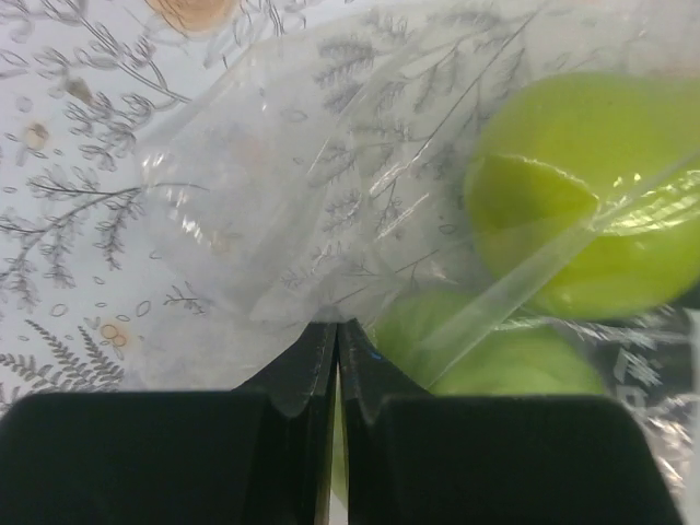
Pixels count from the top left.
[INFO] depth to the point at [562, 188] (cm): 12.0
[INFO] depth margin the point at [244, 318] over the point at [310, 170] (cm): 2.8
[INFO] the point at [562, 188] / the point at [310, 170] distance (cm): 9.4
